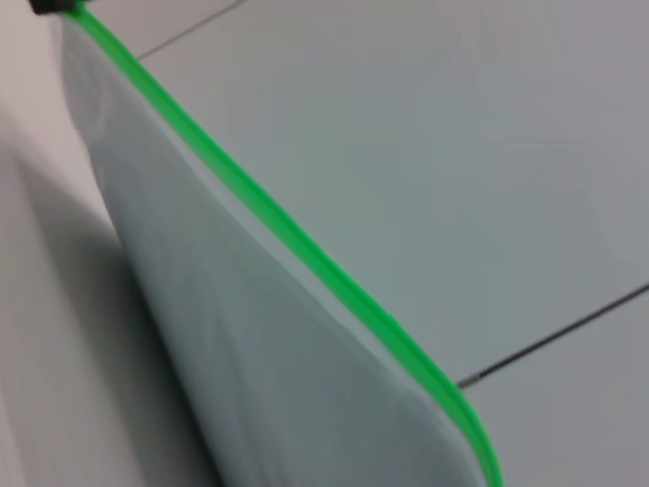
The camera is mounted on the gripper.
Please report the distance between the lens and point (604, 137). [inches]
17.8 in
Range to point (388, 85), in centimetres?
50.3 cm
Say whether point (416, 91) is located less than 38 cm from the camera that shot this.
no
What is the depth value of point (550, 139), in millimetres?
461 mm
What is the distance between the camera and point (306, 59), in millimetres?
522 mm
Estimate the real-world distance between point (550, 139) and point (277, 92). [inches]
8.7 in
